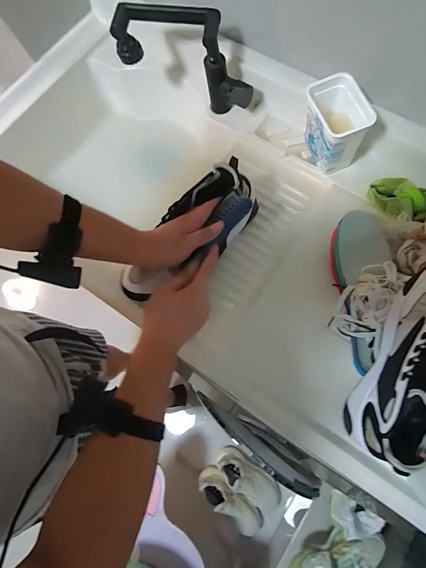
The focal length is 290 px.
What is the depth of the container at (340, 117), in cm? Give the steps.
Opposite edges: (340, 72), (340, 169)
Physical size ≈ 18.6 cm
Apparent size = 169 − 72 = 97 px
Depth = focal length × physical size / apparent size = 290 × 18.6 / 97 = 55.6 cm
